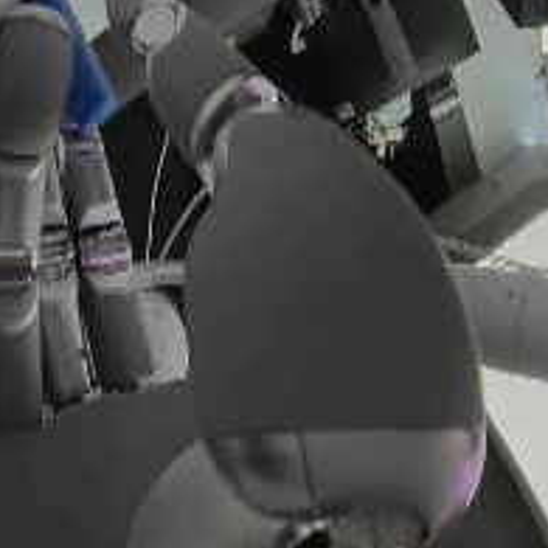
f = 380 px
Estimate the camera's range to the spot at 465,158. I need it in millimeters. About 2693 mm.
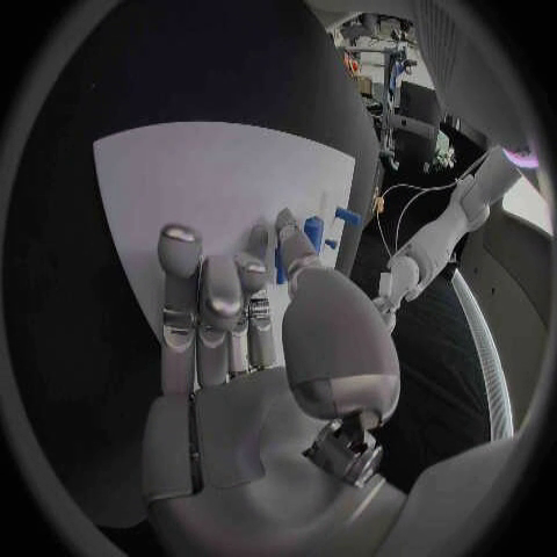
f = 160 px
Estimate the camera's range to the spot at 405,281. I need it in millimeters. About 314 mm.
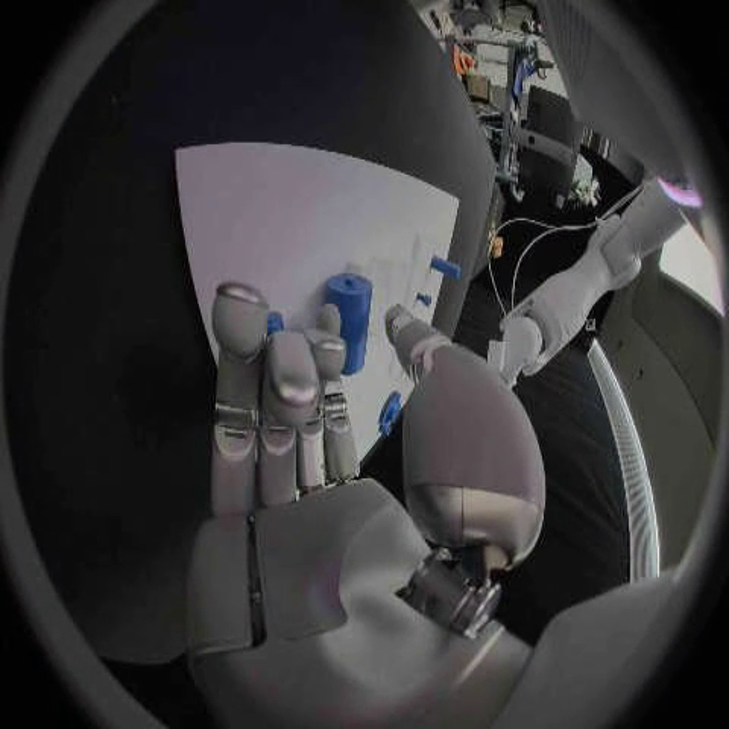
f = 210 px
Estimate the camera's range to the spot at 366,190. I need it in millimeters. About 139 mm.
